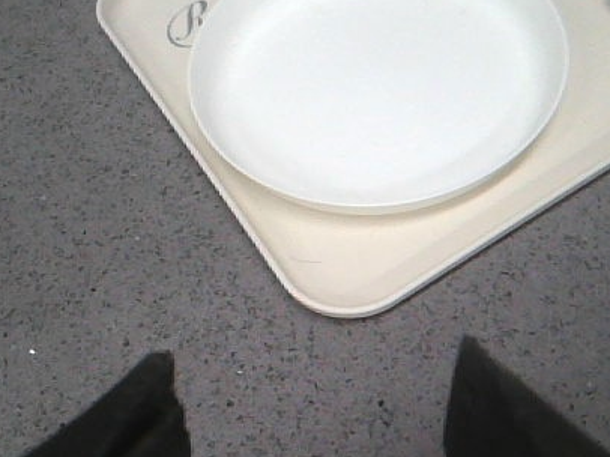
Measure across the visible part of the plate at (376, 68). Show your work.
Actual span ≈ 18.2 cm
Opposite edges: (190, 72), (565, 72)
Span in pixels = 565 - 190 = 375 px
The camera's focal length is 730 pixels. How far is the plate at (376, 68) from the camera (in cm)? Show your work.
Distance = focal length · actual span / span in pixels = 730 · 18.2 / 375 = 35.4 cm
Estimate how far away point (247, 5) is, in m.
0.399
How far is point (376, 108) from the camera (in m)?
0.363
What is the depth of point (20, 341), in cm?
32.0
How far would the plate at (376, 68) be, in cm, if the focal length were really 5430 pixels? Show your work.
Distance = focal length · actual span / span in pixels = 5430 · 18.2 / 375 = 263.5 cm
